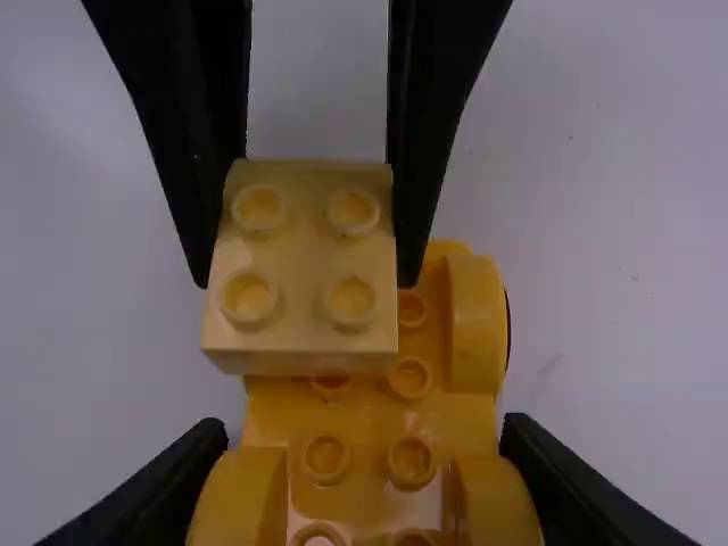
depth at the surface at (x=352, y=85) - 0.19m
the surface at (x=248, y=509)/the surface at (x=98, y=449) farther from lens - The surface at (x=98, y=449)
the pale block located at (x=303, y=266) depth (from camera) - 0.08m
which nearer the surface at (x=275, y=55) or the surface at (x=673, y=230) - The surface at (x=673, y=230)
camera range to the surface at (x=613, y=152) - 0.16m
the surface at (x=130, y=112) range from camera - 0.18m
